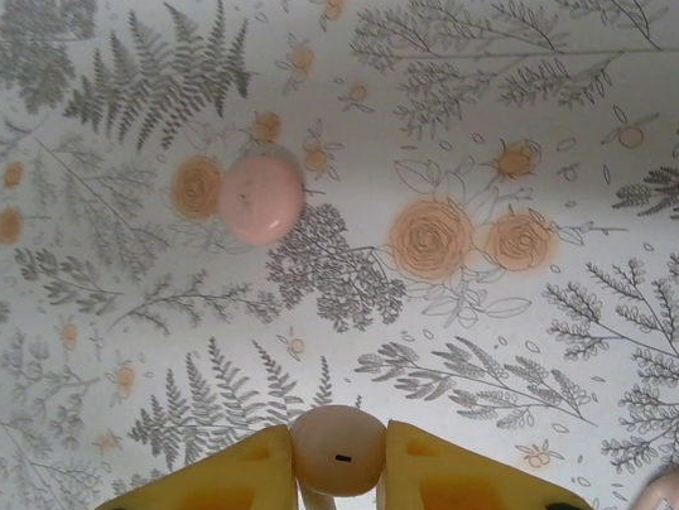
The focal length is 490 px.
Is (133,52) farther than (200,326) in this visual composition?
Yes

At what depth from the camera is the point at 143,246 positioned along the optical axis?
315 millimetres

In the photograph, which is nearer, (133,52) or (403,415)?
(403,415)

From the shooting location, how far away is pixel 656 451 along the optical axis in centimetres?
20.3

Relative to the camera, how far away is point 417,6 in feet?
0.850

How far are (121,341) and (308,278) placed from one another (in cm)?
14.0

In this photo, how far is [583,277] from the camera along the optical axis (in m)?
0.219

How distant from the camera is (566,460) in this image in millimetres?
215

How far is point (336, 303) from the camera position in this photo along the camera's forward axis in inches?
10.32

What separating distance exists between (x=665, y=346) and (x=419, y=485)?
18.5cm

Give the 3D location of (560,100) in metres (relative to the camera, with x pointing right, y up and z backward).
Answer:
(0.102, 0.071, -0.229)

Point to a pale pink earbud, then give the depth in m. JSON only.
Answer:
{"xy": [337, 451], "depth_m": 0.080}

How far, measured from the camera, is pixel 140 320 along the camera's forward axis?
0.311m

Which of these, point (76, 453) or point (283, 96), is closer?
point (283, 96)

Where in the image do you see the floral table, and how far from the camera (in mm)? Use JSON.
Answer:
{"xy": [491, 112], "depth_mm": 240}

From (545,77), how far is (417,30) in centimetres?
7.0

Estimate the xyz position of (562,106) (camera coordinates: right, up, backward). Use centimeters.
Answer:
(10.3, 6.8, -22.9)

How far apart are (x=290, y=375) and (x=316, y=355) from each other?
1.9 centimetres

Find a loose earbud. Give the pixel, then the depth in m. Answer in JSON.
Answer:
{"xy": [668, 494], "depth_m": 0.198}

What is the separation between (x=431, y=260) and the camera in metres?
0.245
